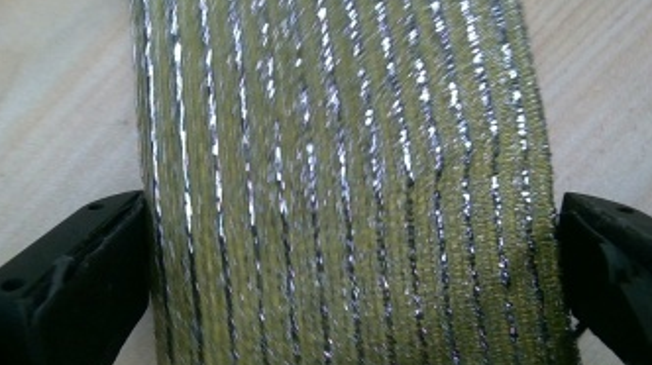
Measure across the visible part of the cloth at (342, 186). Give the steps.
True size ≈ 8.0 cm
Opposite edges: (151, 203), (548, 169)
Size in pixels = √((548 - 151)² + (203 - 169)²) = 398 px
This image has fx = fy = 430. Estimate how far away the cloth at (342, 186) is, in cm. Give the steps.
Distance from the camera = focal length × true size / size in pixels = 430 × 8.0 / 398 = 8.6 cm
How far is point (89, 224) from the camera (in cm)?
7.5
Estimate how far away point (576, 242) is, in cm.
8.0
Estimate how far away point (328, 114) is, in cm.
8.7
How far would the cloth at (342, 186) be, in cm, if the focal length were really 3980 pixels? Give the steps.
Distance from the camera = focal length × true size / size in pixels = 3980 × 8.0 / 398 = 80.0 cm
